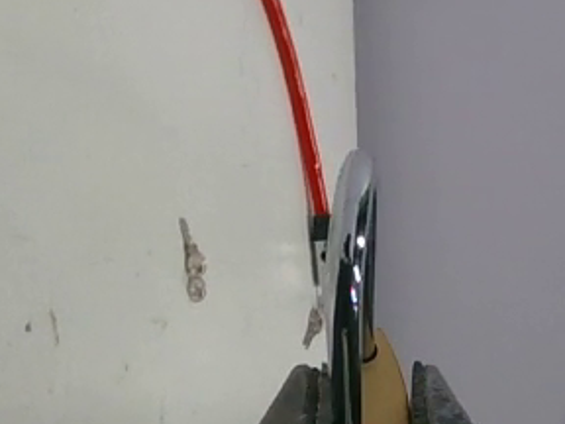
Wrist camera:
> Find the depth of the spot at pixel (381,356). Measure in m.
0.123 m.
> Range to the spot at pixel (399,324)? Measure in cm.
80.5 cm.
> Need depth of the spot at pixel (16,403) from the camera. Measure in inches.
12.2 in.
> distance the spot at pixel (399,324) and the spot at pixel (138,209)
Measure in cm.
46.1 cm.
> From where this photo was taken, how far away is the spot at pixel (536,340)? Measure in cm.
75.3 cm.
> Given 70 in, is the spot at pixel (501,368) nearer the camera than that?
Yes.
